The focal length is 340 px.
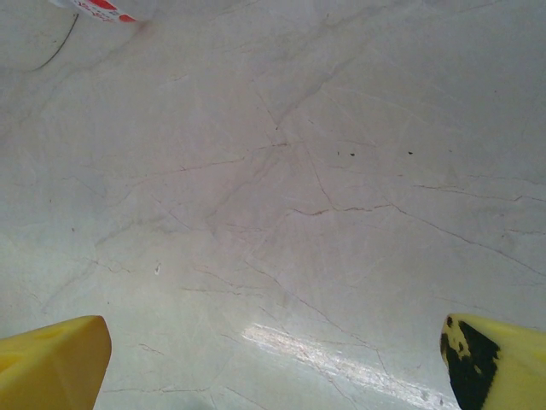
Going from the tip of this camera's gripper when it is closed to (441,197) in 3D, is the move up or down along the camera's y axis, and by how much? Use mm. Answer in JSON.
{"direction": "up", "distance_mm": 40}

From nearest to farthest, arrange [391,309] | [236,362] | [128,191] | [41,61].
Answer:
[391,309]
[236,362]
[128,191]
[41,61]

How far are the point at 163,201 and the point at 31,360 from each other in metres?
0.234

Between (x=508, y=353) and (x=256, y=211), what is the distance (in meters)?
0.187

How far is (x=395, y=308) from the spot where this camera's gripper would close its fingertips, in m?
0.126

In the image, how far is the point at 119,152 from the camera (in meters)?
0.327

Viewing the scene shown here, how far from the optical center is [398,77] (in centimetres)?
19.6

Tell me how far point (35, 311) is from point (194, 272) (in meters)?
0.263

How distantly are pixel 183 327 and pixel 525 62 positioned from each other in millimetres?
285

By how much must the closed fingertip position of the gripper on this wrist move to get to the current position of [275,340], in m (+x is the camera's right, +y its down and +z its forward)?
(0.003, 0.058, 0.140)

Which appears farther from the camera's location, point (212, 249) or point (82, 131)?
point (82, 131)

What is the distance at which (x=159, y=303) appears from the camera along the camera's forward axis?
0.958 ft

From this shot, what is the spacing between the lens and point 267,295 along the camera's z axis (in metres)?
0.237

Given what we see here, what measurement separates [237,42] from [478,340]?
0.251 m

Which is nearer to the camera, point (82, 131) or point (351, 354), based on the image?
point (351, 354)

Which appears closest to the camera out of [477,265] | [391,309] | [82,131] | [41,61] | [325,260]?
[477,265]

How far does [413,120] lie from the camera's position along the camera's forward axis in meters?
0.192

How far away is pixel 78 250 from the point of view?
357 millimetres

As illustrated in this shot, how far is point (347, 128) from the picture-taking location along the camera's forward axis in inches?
8.31

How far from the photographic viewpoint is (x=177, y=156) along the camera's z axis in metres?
0.287

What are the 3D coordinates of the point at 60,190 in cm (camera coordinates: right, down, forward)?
(-23.8, -1.7, 37.9)

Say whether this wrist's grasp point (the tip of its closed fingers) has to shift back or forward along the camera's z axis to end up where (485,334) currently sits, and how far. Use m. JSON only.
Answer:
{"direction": "back", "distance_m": 0.018}

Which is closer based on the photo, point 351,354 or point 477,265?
point 477,265

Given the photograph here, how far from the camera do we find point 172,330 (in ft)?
0.926

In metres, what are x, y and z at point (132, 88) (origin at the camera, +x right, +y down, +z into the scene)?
(-0.131, -0.113, 0.320)

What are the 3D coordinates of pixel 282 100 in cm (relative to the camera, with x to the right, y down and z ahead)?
(1.0, -7.4, 23.6)

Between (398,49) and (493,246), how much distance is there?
123 mm
